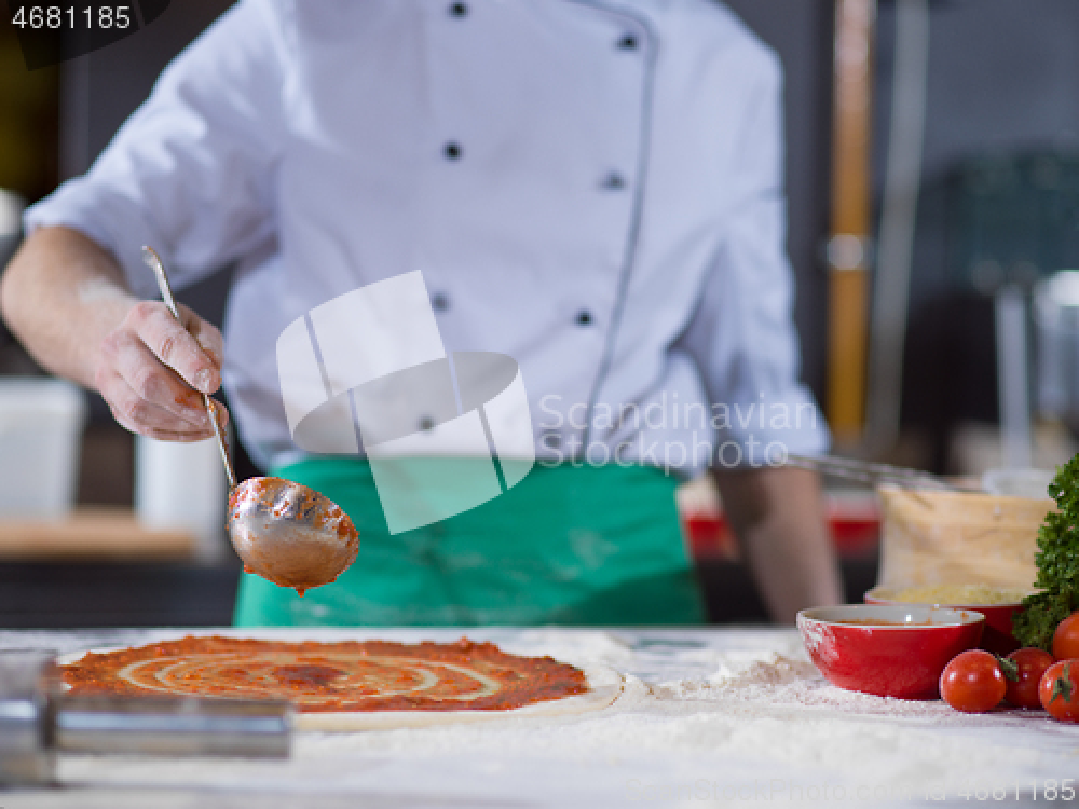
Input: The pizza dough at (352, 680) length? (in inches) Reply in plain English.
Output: I'd guess 14.4 inches.
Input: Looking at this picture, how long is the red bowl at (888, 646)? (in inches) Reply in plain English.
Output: 4.3 inches.
